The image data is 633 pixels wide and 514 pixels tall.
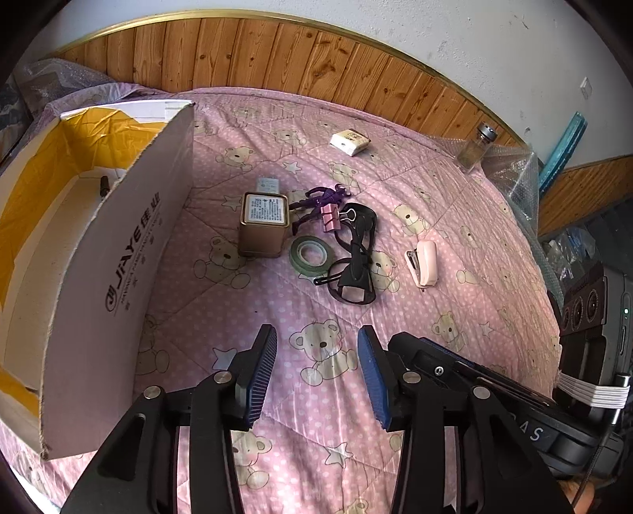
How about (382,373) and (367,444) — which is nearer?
(382,373)

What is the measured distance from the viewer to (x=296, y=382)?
0.197m

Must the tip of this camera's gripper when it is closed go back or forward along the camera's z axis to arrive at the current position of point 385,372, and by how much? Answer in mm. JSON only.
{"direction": "back", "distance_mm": 49}

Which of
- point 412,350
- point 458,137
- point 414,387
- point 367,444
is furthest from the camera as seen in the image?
point 458,137

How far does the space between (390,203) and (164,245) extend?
1.067 ft

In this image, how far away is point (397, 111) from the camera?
553 millimetres

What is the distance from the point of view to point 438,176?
0.523m

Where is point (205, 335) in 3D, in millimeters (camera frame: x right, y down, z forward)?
(-98, 60, 195)

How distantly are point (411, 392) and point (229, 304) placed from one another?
18.5cm

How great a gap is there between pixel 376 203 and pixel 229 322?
0.273 m

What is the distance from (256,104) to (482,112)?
67.8 centimetres

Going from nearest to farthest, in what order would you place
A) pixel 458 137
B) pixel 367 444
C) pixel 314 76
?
pixel 367 444
pixel 314 76
pixel 458 137

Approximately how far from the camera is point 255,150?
1.115 ft

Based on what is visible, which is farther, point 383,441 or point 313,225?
point 313,225

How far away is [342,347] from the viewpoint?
227mm

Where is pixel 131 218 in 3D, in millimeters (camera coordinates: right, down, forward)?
(-129, -35, 132)

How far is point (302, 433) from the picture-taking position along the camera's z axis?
6.83 inches

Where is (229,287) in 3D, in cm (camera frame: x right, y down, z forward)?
(-8.5, 1.9, 22.5)

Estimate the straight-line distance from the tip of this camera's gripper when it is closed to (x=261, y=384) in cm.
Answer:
5.0

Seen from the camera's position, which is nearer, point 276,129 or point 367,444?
point 367,444

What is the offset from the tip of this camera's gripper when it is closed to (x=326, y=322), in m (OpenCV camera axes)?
(0.010, 0.019, 0.106)

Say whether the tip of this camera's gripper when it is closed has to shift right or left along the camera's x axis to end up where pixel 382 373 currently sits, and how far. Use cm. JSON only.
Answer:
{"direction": "right", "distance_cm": 2.5}

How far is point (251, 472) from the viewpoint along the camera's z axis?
142 mm

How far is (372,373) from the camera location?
88 millimetres

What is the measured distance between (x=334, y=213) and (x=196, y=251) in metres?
0.167

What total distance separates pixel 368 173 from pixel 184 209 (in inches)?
11.80

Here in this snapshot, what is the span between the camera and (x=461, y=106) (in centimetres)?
51.6
